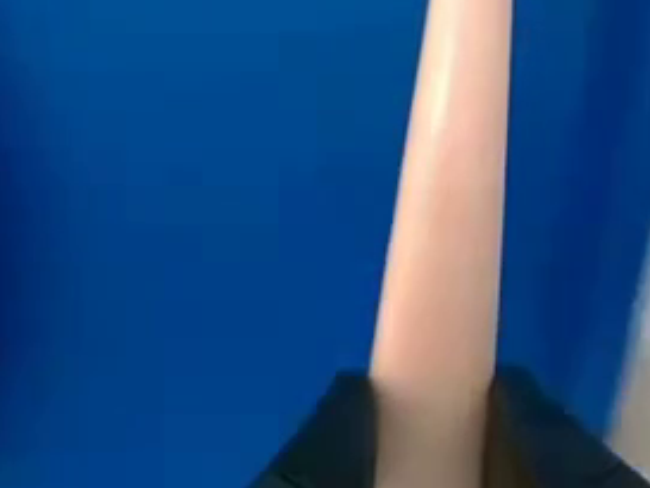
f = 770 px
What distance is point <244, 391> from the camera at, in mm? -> It's 227 mm away.
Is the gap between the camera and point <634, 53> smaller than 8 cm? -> No.
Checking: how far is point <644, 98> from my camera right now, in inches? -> Roughly 6.9 in from the viewpoint.
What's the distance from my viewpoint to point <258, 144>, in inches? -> Looks like 8.2 in.
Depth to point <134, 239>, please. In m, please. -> It's 0.227 m away.
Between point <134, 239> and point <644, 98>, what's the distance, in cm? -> Approximately 14.2 cm.
